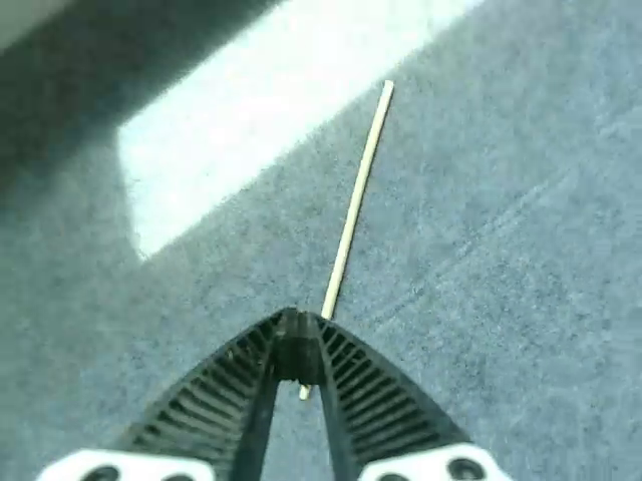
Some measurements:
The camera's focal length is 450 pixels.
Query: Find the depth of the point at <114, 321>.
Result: Depth: 290 millimeters.
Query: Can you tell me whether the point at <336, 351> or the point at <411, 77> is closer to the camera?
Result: It looks like the point at <336, 351> is nearer.
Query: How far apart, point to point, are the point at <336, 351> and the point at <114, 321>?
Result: Close to 228 millimeters.
